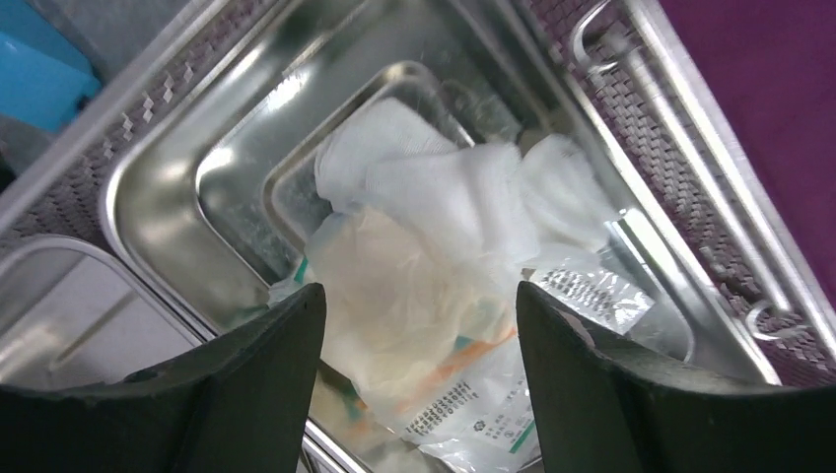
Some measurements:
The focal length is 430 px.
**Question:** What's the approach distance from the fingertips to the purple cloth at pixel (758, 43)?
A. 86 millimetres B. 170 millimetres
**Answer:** A

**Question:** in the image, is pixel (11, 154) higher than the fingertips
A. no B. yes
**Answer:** B

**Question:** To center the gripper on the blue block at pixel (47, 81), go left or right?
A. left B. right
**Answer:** A

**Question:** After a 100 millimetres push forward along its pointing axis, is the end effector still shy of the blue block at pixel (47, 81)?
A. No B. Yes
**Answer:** A

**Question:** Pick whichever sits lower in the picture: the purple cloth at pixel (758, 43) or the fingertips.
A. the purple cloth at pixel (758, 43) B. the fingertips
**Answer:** B

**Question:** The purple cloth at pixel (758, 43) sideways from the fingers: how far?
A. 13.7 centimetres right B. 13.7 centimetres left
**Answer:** A

